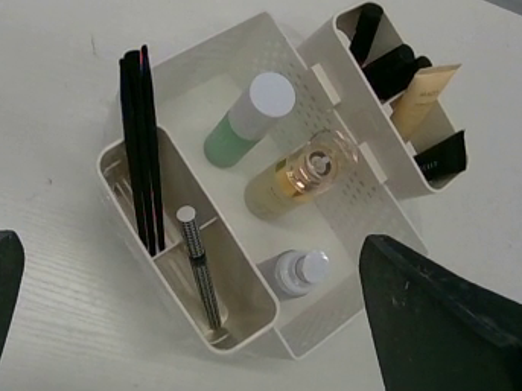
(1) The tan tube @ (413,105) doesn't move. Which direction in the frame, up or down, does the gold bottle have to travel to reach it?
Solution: Up.
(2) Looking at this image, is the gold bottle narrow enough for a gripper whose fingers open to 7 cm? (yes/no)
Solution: Yes.
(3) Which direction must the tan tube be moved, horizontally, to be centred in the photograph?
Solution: Left.
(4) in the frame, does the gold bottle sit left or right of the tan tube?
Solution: Left.
